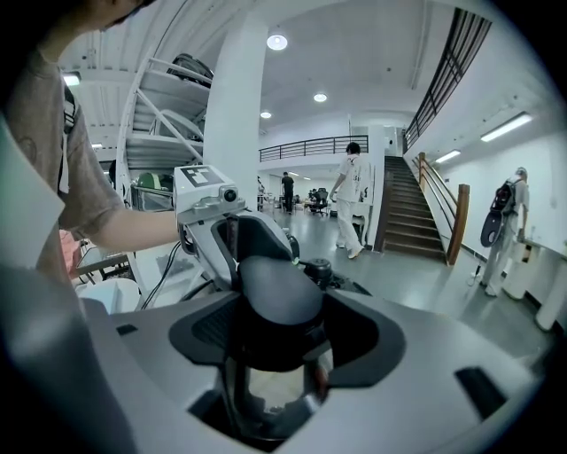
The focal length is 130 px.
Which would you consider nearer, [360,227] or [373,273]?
[373,273]

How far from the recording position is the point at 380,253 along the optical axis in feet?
6.210

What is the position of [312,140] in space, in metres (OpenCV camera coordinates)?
(1.376, -4.015, 5.733)

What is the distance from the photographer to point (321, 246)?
2.242 m

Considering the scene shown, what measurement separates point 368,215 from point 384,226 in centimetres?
36.9

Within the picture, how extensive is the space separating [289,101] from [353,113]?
10.004 feet

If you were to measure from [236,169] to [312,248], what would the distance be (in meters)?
1.792

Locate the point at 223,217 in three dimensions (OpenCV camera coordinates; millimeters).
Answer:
(-78, -8, 164)

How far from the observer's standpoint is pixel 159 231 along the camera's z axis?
23.43 inches

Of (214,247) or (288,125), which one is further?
(288,125)

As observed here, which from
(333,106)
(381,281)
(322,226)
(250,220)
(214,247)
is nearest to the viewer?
(214,247)

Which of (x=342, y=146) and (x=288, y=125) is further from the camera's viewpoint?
(x=288, y=125)

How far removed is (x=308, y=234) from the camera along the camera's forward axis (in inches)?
113.22

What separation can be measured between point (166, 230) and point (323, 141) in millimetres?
6909

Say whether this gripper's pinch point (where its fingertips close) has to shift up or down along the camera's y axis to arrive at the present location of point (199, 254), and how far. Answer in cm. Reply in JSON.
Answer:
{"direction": "up", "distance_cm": 2.2}

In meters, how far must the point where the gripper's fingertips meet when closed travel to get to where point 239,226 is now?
0.104

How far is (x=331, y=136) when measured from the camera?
5.452m

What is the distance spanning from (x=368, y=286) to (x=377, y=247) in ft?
3.363

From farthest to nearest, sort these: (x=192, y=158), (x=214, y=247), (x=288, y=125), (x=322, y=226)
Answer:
(x=288, y=125) > (x=322, y=226) > (x=192, y=158) > (x=214, y=247)

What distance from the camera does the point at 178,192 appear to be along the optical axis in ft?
0.419

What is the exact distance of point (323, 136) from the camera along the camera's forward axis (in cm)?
561.0

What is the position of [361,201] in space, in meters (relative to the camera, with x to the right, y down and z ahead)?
(1.481, -0.427, 2.328)

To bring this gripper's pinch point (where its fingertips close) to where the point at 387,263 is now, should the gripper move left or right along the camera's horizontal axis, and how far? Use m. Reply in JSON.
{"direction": "right", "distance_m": 1.474}

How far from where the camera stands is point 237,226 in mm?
177

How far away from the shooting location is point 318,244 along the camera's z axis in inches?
91.95

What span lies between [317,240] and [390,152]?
20.591 ft

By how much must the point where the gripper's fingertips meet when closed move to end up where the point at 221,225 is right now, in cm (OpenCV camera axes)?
(-7.0, -5.1, 4.9)
